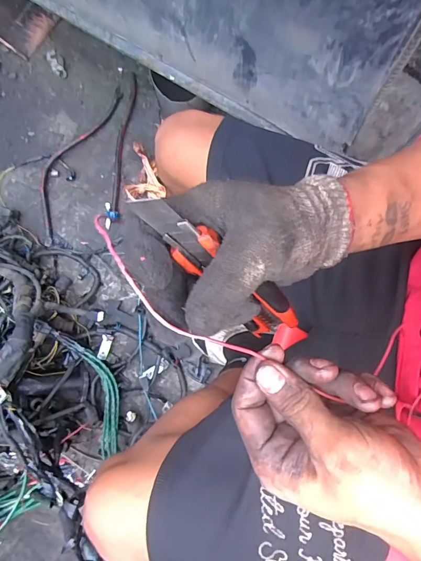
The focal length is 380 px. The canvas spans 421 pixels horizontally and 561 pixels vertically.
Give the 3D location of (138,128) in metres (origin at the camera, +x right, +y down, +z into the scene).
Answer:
(-0.180, -0.380, 0.941)

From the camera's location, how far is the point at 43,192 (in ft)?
2.958

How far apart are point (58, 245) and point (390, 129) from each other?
0.828 metres

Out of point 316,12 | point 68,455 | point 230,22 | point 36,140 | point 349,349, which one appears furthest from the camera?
point 36,140

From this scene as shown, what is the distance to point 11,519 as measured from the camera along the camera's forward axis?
78.3 centimetres

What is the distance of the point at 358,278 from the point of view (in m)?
0.398

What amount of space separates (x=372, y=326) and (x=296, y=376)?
0.195m

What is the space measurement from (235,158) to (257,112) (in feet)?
1.068

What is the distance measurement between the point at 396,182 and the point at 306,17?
36.4 cm

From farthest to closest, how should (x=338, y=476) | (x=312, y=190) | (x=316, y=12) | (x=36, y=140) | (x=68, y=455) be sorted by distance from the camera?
(x=36, y=140) > (x=68, y=455) > (x=316, y=12) > (x=312, y=190) > (x=338, y=476)

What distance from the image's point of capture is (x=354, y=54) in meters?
0.507

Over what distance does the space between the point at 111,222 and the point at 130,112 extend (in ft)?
0.933

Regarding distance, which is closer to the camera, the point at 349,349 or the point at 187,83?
the point at 349,349

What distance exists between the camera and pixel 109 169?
3.088 feet

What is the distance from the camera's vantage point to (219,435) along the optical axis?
1.308ft

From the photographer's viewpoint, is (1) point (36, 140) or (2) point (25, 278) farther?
(1) point (36, 140)

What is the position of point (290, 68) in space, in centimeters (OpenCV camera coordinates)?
(12.5, -32.9, 58.5)

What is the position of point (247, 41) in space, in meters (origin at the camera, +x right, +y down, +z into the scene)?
(0.057, -0.368, 0.577)

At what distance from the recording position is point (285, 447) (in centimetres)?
21.9

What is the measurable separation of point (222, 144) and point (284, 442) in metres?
0.324

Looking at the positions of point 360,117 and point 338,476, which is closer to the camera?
point 338,476

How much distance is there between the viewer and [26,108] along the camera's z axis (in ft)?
3.084

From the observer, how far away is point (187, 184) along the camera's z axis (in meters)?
0.453
